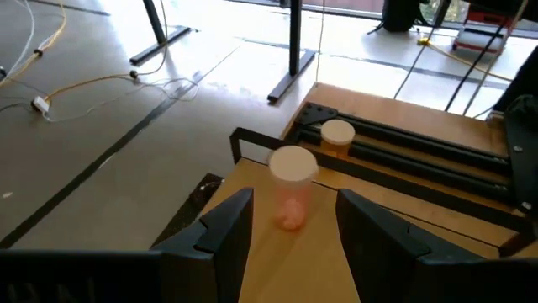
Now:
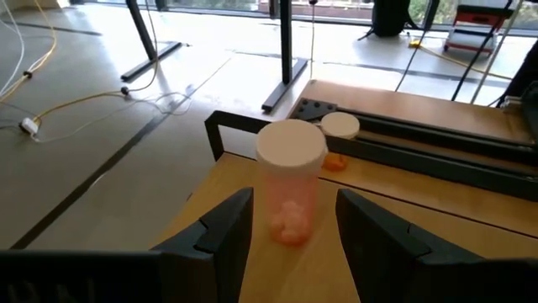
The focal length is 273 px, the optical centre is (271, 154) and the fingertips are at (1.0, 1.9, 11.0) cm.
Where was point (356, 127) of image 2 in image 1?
[352, 135]
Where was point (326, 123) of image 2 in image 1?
[326, 129]
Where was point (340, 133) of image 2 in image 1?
[336, 139]
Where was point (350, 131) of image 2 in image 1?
[346, 138]
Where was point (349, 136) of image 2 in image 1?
[345, 143]
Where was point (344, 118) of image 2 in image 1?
[342, 126]
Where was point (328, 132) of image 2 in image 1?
[326, 138]
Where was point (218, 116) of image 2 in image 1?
[240, 133]
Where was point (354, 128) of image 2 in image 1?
[349, 136]
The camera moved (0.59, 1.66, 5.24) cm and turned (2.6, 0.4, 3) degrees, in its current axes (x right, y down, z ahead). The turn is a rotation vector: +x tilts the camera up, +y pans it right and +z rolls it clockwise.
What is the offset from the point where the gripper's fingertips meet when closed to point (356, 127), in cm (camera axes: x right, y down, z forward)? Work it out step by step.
Same point in image 1: (352, 135)
Lens distortion: small
Corrected for the turn = (352, 135) rotated by (-2.6, -0.4, -3) degrees = (349, 143)
Parallax in y = 143 - 127 = 16 px
Pixels from centre = 143 - 154 = -11 px
Depth = (focal length * move down - pixels from centre * move ahead) / parallax = (273 * 1.66 - (-11) * 5.24) / 16 = (453.18 - (-57.64)) / 16 = 510.82 / 16 = 31.9 cm
Right of the camera ≈ 10.1 cm
Down from the camera ≈ -3.1 cm
Offset = (right, down, depth) - fingertips = (10.1, -3.1, 31.9) - (1.0, 1.9, 11.0) = (9.1, -5.0, 20.9) cm
Between the fingers? no
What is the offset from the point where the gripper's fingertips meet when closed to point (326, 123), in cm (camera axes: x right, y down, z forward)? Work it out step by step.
Same point in image 1: (326, 129)
Lens distortion: small
Corrected for the turn = (326, 129) rotated by (-2.6, -0.4, -3) degrees = (323, 139)
Parallax in y = 139 - 123 = 16 px
Pixels from centre = 139 - 154 = -15 px
Depth = (focal length * move down - pixels from centre * move ahead) / parallax = (273 * 1.66 - (-15) * 5.24) / 16 = (453.18 - (-78.6)) / 16 = 531.78 / 16 = 33.2 cm
Right of the camera = (x - centre x) * depth / focal length = (326 - 271) * 33.2 / 273 = 6.7 cm
Down from the camera = (y - centre y) * depth / focal length = (123 - 154) * 33.2 / 273 = -3.8 cm
Offset = (right, down, depth) - fingertips = (6.7, -3.8, 33.2) - (1.0, 1.9, 11.0) = (5.7, -5.7, 22.2) cm
Between the fingers? no
